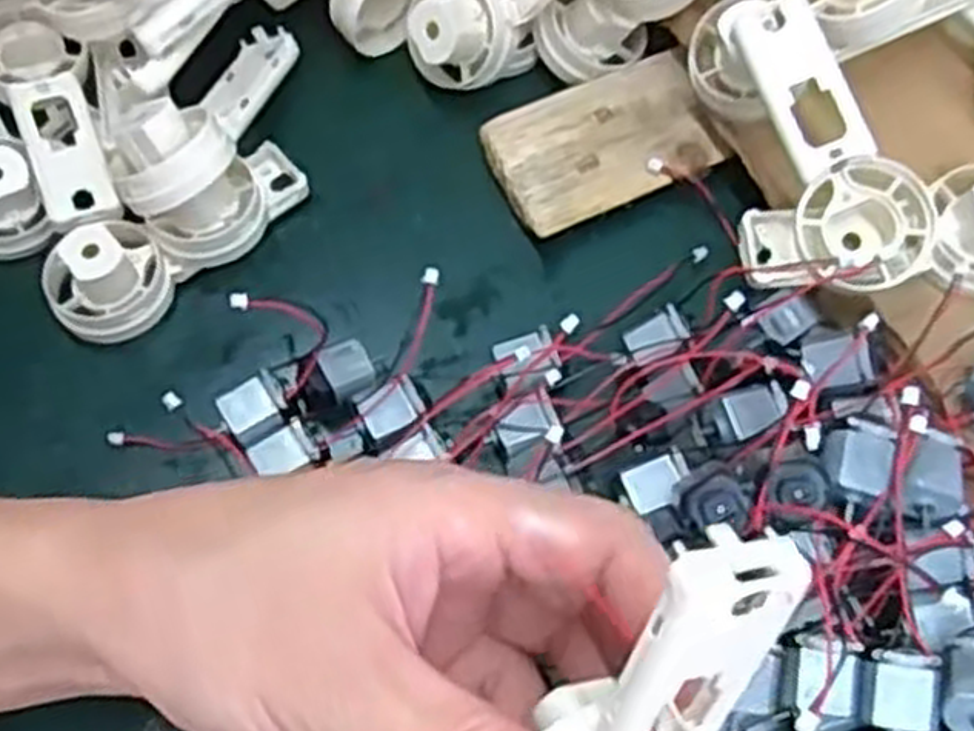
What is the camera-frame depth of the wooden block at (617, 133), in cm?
38.8
